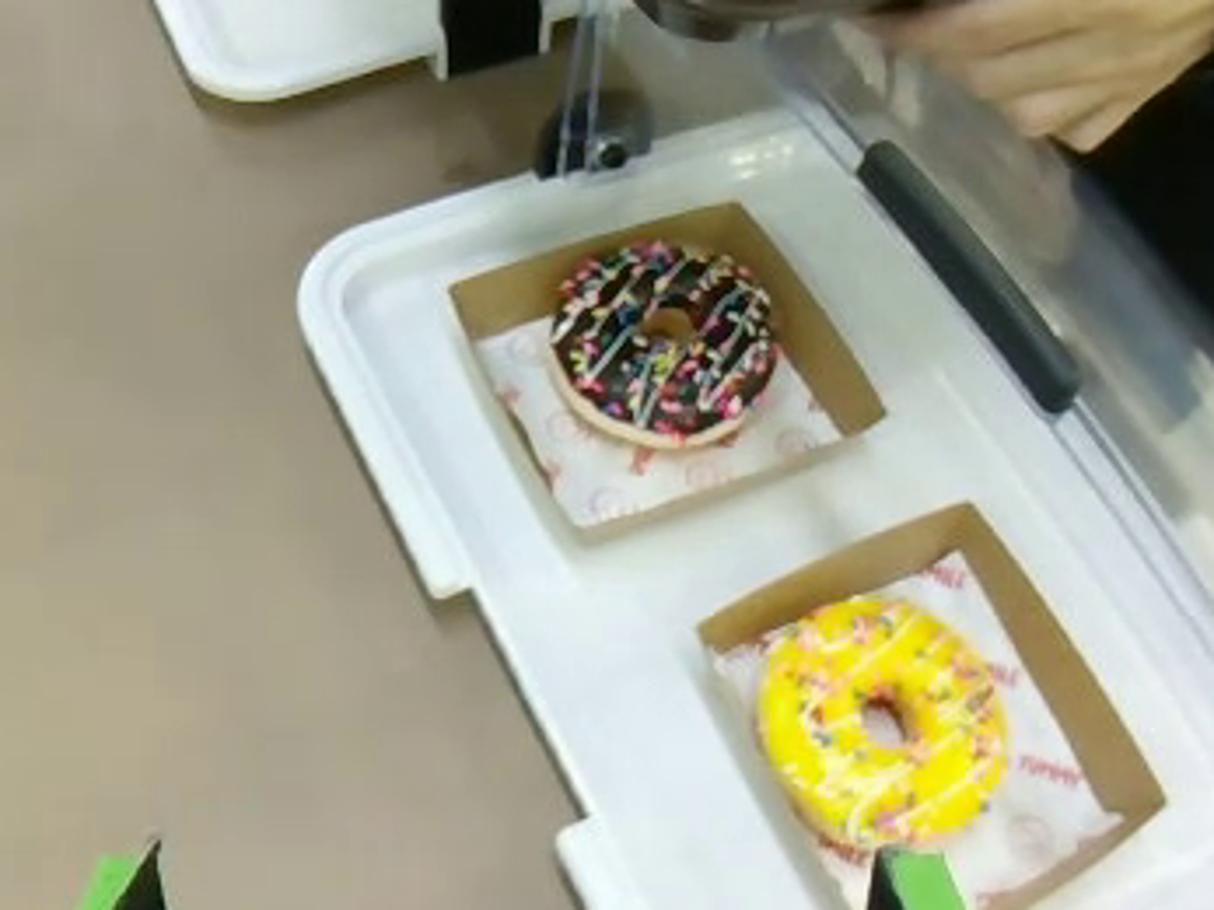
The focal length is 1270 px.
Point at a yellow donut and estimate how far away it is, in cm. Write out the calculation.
Pixel: (865, 652)
Endpoints: (826, 609), (939, 835)
Span in the image = √((939 − 826)² + (835 − 609)²) = 253 px
Real span ≈ 9.0 cm
Depth = focal length × real span / span in the image = 1270 × 9.0 / 253 = 45.2 cm
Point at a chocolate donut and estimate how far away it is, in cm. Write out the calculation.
Pixel: (666, 344)
Endpoints: (553, 323), (769, 366)
Span in the image = √((769 − 553)² + (366 − 323)²) = 220 px
Real span ≈ 8.9 cm
Depth = focal length × real span / span in the image = 1270 × 8.9 / 220 = 51.4 cm
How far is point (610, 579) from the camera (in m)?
0.481
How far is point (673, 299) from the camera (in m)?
0.511
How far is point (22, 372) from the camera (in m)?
0.540
